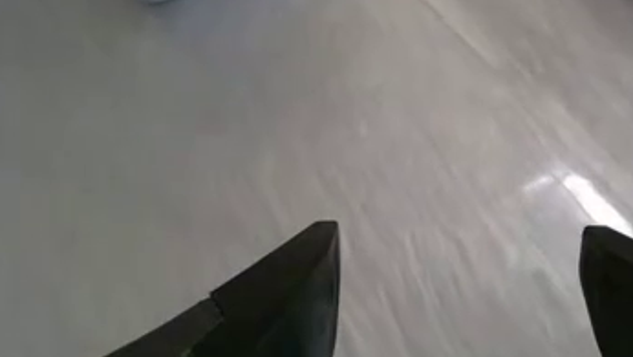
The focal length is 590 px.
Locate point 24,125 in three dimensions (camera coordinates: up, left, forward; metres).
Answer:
(0.035, 0.182, 0.404)

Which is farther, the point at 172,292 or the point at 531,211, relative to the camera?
the point at 172,292

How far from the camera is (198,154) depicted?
34.8cm

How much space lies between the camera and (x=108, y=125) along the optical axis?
0.38 metres

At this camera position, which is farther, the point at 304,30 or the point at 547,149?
the point at 304,30

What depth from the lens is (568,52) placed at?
0.28m

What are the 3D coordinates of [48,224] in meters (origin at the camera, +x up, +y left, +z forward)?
(-0.026, 0.153, 0.371)

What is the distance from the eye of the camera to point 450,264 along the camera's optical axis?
276mm

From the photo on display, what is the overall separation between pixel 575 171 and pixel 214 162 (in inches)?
7.63

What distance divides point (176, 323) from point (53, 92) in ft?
1.22

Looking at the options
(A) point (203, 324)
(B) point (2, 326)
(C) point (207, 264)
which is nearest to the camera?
(A) point (203, 324)

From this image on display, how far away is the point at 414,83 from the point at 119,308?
19.7 cm

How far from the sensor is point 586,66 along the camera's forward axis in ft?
0.91

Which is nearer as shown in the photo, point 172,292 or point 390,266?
point 390,266

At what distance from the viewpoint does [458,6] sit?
31.5 centimetres

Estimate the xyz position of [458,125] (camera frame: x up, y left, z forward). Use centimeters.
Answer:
(2.7, -7.3, 29.5)

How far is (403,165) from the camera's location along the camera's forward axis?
0.982ft

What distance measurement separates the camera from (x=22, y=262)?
0.37 m

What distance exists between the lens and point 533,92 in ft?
0.93

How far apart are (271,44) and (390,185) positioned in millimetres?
118

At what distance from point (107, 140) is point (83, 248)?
6.5 cm

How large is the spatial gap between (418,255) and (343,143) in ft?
0.24

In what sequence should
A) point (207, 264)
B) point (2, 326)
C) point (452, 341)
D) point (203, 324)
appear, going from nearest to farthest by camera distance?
1. point (203, 324)
2. point (452, 341)
3. point (207, 264)
4. point (2, 326)
